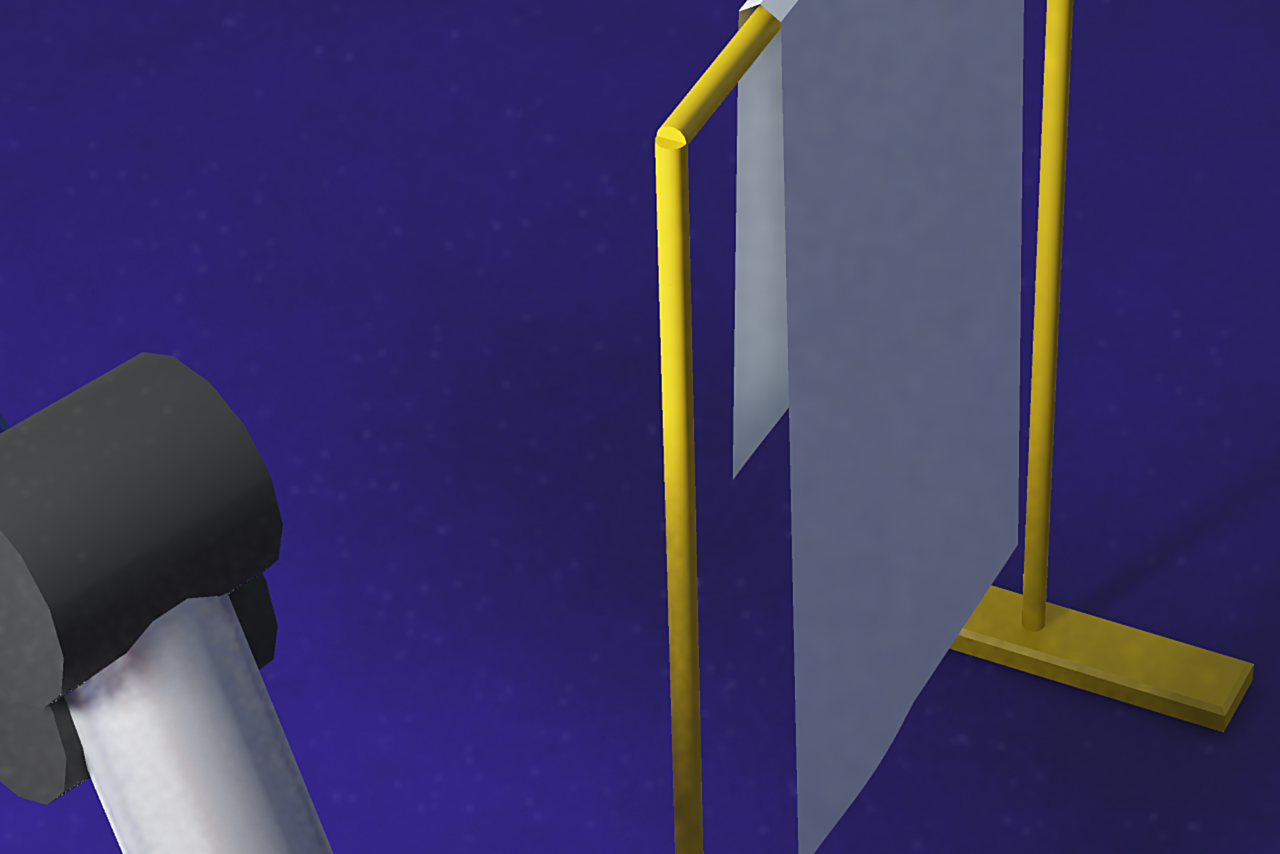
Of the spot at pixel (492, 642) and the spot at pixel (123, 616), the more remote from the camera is the spot at pixel (492, 642).
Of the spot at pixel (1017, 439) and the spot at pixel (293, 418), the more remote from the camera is the spot at pixel (293, 418).
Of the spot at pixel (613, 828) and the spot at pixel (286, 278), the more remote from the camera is the spot at pixel (286, 278).
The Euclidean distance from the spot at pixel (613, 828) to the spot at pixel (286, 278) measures 1 ft.
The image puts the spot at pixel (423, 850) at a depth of 5 ft.
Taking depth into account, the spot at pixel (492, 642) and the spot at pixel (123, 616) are 2 ft apart.
